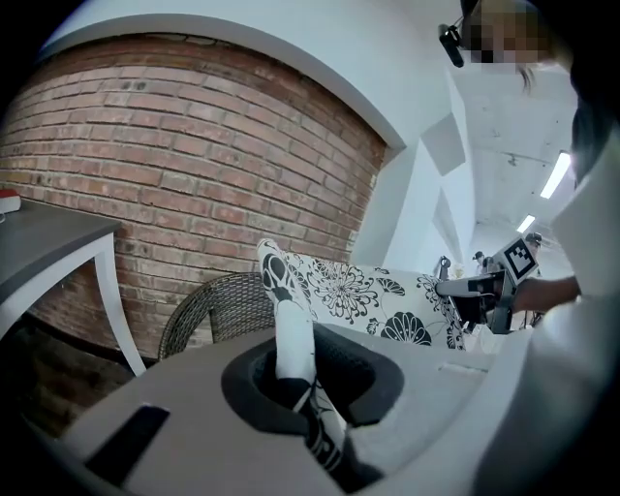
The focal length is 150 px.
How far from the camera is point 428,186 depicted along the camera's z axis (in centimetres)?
63.7

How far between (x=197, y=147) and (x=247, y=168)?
0.574 ft

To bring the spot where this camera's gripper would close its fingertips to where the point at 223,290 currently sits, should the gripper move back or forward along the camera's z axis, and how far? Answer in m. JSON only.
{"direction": "forward", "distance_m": 0.289}

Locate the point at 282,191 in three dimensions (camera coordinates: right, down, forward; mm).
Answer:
(-101, -212, 505)

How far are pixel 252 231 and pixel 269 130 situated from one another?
1.179 feet

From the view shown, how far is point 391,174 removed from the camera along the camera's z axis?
0.630 metres

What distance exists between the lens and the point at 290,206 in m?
0.540

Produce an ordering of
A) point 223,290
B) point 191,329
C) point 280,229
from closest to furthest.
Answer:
1. point 191,329
2. point 223,290
3. point 280,229

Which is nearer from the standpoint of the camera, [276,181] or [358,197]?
[276,181]

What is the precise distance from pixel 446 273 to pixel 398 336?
2.654m

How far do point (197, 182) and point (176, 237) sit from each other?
7.48 inches

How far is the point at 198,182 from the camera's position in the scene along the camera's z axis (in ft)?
1.196

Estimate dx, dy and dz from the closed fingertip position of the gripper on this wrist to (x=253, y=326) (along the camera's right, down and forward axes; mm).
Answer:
(-214, 229, 366)

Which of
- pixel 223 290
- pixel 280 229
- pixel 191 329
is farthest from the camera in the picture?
pixel 280 229

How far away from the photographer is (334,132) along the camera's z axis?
0.513 metres

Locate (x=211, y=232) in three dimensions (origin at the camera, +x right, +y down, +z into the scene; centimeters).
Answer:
(-32.8, -5.5, 43.3)

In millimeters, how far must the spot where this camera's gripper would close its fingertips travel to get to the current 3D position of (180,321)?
371

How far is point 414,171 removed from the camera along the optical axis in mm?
546

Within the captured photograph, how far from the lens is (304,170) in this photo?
0.515 m

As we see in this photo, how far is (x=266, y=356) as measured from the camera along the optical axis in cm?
6.6

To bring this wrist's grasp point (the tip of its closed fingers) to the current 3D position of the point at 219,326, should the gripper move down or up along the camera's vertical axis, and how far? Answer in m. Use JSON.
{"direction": "down", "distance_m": 0.187}

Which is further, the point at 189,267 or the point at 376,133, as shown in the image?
the point at 376,133

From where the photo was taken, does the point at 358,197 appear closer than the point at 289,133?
No

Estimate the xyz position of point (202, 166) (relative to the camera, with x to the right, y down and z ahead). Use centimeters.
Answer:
(-33.0, -25.7, 35.5)

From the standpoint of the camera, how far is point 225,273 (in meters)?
0.494

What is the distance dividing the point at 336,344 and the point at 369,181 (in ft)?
2.586

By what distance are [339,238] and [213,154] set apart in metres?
0.615
